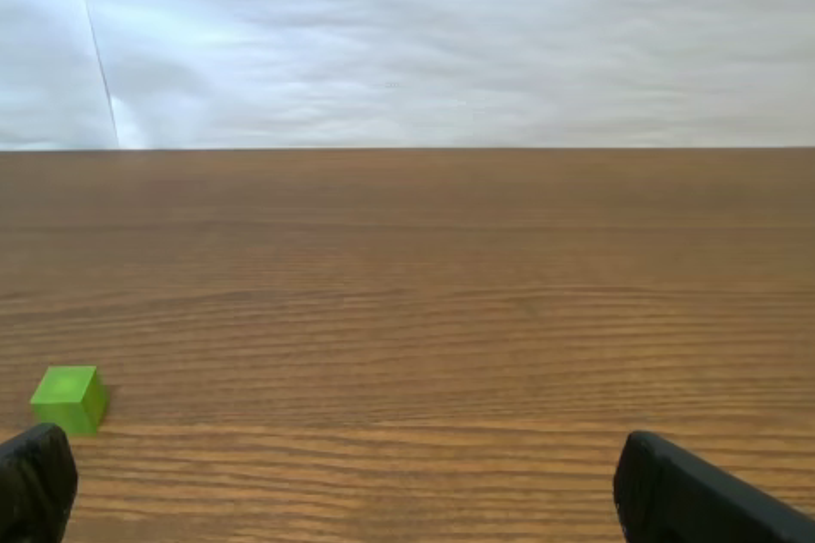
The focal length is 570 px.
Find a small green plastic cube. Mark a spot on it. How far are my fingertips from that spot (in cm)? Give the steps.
Where the fingertips would meet: pixel (343, 460), depth ≈ 9.9 cm
Small green plastic cube: pixel (71, 394), depth ≈ 29.0 cm
Forward = object depth - fingertip depth = 29.0 - 9.9 = 19.1 cm
Right of the fingertips ≈ -14.0 cm
Down from the fingertips ≈ 2.5 cm
Distance = sqrt(forward^2 + right^2 + down^2) = sqrt(19.1^2 + (-14.0)^2 + 2.5^2) = 23.8 cm
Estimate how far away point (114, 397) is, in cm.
32.2
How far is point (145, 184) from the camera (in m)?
0.548
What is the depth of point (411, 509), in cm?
26.4
